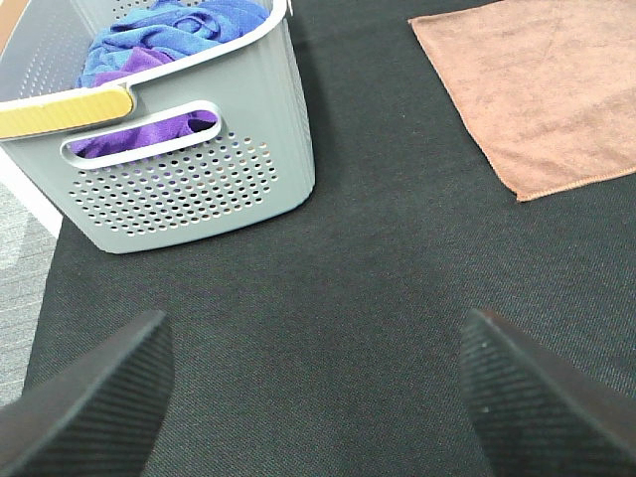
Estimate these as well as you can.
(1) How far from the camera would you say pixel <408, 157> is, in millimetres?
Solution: Roughly 496 mm from the viewpoint.
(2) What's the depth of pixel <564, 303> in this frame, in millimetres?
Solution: The camera is 371 mm from pixel <564, 303>.
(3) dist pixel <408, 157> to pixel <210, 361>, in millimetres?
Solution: Around 271 mm, point to point.
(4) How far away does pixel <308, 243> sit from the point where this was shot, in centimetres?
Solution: It's about 44.8 cm away.
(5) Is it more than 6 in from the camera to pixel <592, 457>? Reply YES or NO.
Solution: NO.
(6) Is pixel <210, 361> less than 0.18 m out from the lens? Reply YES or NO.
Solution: NO.
